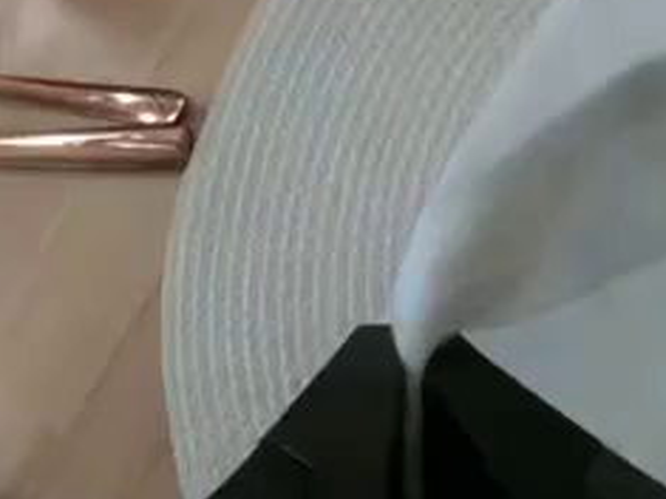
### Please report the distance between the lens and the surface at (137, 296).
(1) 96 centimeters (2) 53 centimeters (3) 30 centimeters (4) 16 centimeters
3

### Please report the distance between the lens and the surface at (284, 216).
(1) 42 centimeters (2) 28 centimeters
2

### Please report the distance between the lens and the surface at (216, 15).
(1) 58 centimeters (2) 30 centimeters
2

